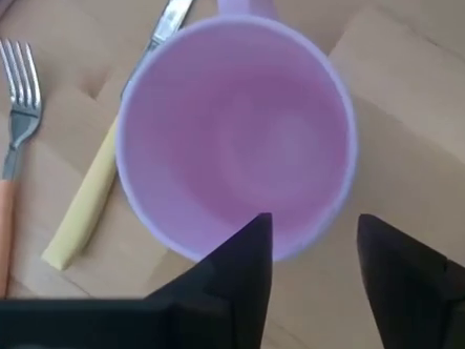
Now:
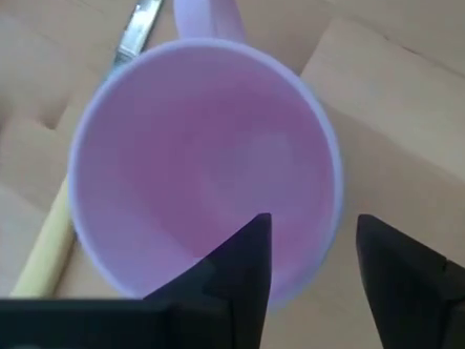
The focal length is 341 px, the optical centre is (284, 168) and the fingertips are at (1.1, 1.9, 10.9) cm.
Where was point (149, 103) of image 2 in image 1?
[186, 76]
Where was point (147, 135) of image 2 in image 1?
[183, 104]
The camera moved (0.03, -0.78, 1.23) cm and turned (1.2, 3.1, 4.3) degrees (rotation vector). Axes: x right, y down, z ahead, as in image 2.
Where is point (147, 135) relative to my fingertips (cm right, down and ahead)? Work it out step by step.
Match in image 1: (183, 104)
Lens distortion: small
Without the rotation = (183, 104) rotated by (-1.2, -3.1, -4.3) degrees = (159, 119)
Parallax in y = 119 - 135 = -16 px
Pixels from centre = 119 - 168 = -49 px
Depth = (focal length * move down - pixels from centre * move ahead) / parallax = (341 * (-0.78) - (-49) * 1.23) / (-16) = (-265.98 - (-60.27)) / (-16) = -205.71 / (-16) = 12.9 cm
Right of the camera = (x - centre x) * depth / focal length = (147 - 284) * 12.9 / 341 = -5.2 cm
Down from the camera = (y - centre y) * depth / focal length = (135 - 168) * 12.9 / 341 = -1.2 cm
Offset = (right, down, depth) - fingertips = (-5.2, -1.2, 12.9) - (1.1, 1.9, 10.9) = (-6.3, -3.1, 2.0) cm
Is that point where the fingertips would close? no
